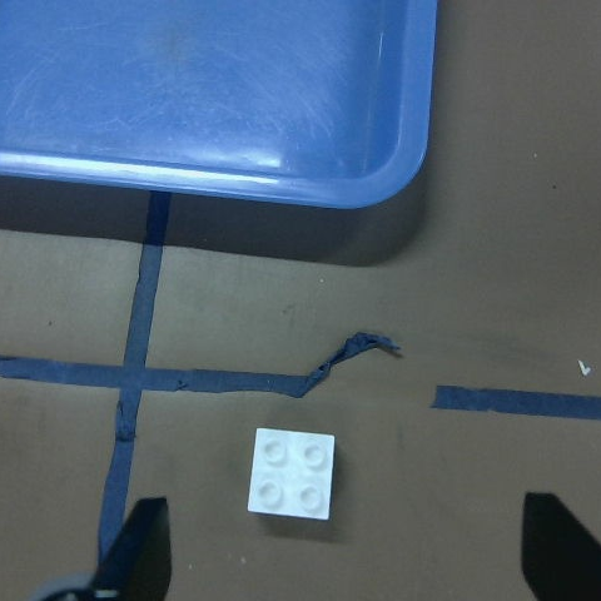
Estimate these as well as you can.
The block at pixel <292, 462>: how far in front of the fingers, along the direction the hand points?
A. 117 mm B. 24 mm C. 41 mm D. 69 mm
D. 69 mm
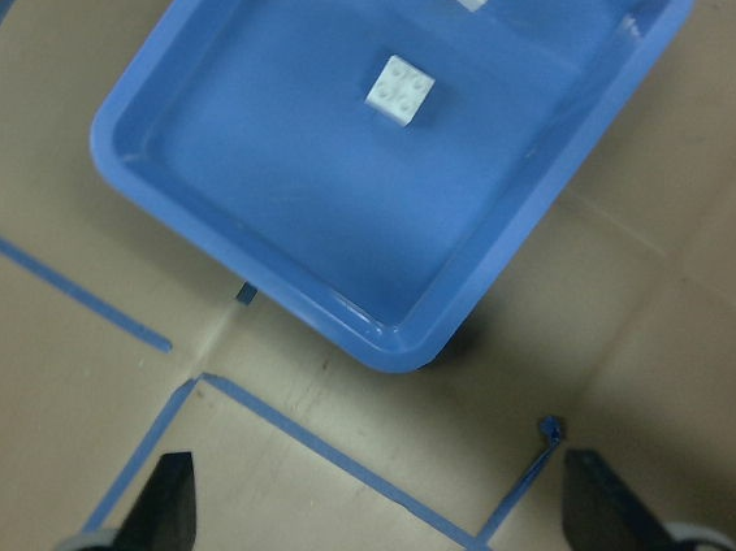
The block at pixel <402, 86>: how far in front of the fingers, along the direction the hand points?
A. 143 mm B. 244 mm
B. 244 mm
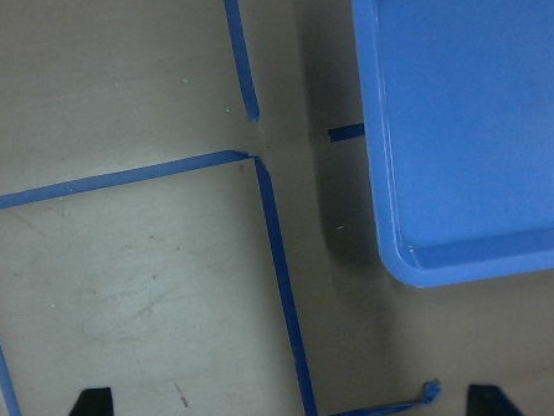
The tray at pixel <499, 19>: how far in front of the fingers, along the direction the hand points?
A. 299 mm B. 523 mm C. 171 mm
A. 299 mm
